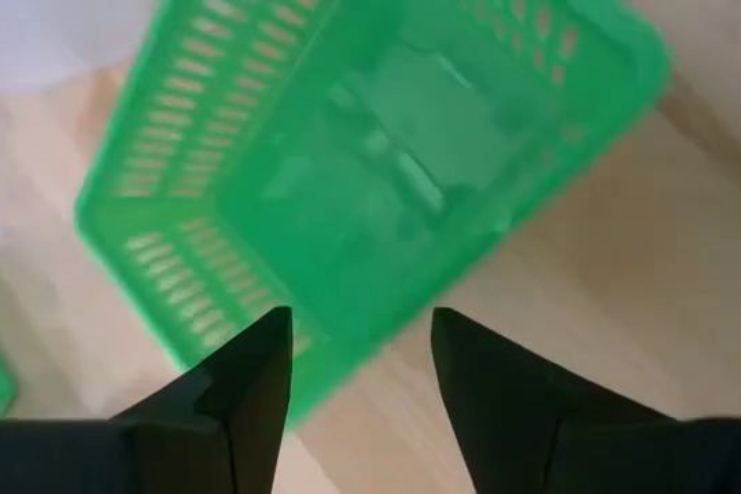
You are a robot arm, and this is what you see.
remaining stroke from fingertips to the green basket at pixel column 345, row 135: 8 cm
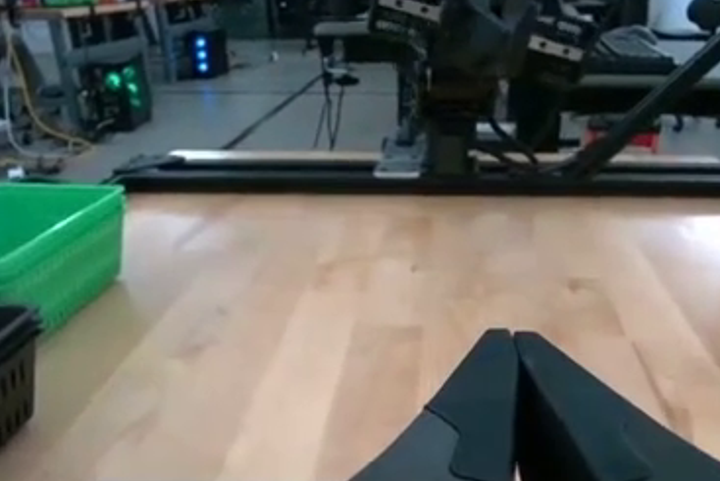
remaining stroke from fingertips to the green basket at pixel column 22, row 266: 27 cm
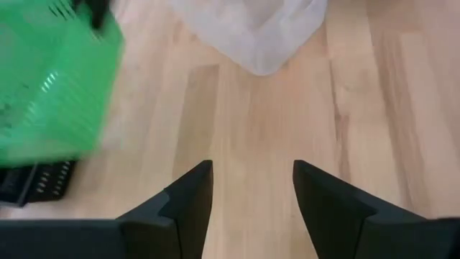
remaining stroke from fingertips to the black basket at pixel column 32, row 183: 14 cm
